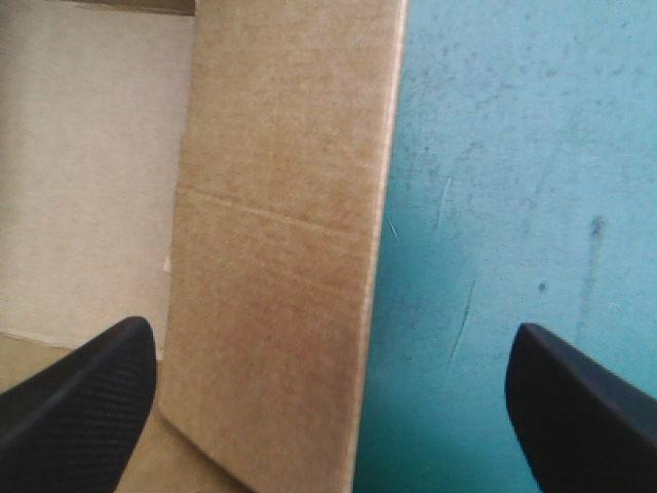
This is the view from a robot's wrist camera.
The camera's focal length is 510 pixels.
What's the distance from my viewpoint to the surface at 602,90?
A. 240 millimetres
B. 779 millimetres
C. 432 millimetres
A. 240 millimetres

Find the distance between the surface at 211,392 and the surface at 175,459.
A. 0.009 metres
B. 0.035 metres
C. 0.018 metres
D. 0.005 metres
B. 0.035 metres

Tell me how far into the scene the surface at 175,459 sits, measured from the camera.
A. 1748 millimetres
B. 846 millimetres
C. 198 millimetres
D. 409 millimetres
C. 198 millimetres

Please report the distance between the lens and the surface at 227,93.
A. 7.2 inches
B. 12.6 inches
A. 7.2 inches

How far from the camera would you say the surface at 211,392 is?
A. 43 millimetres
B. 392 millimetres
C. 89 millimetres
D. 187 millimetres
D. 187 millimetres

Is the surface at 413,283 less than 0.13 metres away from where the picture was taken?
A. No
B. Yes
A. No

